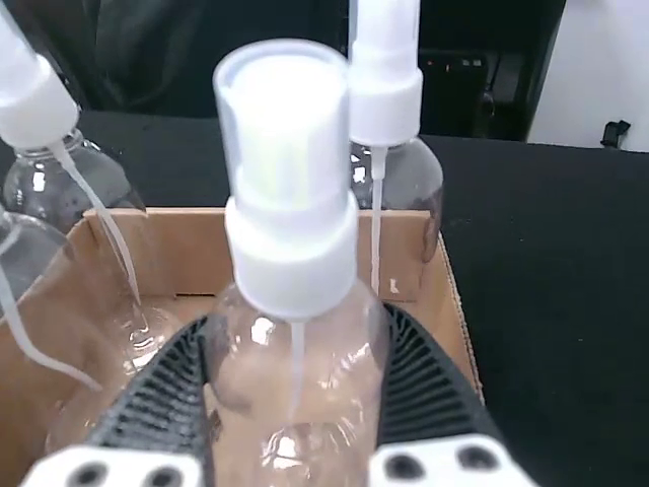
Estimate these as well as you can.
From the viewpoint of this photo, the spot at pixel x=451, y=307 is 157 mm away.
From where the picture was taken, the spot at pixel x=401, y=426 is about 86 mm away.
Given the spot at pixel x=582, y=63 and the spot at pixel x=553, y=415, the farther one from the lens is the spot at pixel x=582, y=63.
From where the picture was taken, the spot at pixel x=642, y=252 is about 236 mm away.
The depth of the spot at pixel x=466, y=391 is 92 mm.
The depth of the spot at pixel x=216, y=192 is 278 mm.
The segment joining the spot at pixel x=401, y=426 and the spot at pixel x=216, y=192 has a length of 217 mm.
